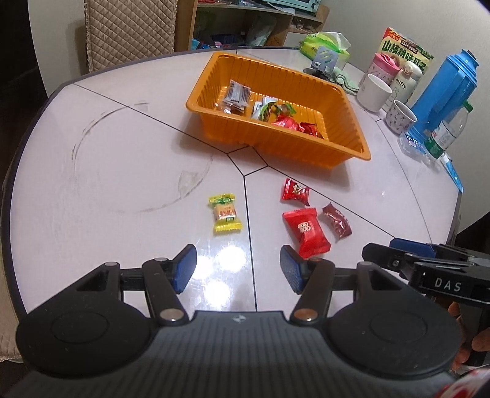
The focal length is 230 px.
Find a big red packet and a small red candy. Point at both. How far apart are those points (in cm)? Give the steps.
Big red packet: at (306, 230), depth ≈ 25.6 cm
Small red candy: at (294, 192), depth ≈ 29.6 cm
Difference across the image ≈ 4.5 cm
Depth difference = 29.6 - 25.6 = 4.0 cm
Distance = sqrt(difference across the image^2 + depth difference^2) = sqrt(4.5^2 + 4.0^2) = 6.0 cm
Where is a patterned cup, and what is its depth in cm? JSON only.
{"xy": [400, 117], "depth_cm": 46.0}
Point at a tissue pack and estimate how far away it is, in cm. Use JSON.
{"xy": [325, 43], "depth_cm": 57.4}
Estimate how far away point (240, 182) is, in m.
0.305
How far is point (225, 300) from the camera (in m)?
0.221
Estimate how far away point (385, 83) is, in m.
0.529
